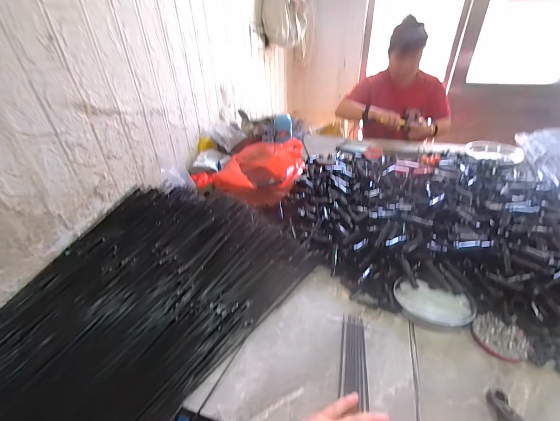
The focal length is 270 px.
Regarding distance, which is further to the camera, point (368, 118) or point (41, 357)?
point (368, 118)

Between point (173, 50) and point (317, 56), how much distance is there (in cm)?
118.6

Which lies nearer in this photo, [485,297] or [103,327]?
[103,327]

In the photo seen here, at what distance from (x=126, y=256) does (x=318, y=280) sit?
39.5cm

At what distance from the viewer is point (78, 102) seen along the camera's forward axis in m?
0.539

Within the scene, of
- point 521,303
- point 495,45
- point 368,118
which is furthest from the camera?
point 495,45

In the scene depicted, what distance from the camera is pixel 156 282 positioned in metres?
0.498

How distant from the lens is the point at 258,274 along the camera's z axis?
0.537 metres

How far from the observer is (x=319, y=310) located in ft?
1.718

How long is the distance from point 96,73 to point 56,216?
30.1cm

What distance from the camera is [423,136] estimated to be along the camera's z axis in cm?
129.8

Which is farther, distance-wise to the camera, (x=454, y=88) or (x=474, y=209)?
(x=454, y=88)

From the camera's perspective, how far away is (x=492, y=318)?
48.1 centimetres

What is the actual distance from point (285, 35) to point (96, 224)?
3.784 ft

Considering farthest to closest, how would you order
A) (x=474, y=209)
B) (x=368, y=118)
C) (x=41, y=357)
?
(x=368, y=118), (x=474, y=209), (x=41, y=357)

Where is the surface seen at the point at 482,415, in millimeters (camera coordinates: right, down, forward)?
(276, 279, 374)

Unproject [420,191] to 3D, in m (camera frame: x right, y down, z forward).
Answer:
(0.370, -0.050, 0.723)

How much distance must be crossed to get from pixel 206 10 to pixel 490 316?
109.1 cm

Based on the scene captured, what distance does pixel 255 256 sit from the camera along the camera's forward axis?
55.5 centimetres

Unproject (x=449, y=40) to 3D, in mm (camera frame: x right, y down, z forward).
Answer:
(992, -995, 1605)

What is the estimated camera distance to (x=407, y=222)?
0.612m

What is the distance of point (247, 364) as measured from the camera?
0.437 meters

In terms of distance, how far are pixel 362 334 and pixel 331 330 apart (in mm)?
54
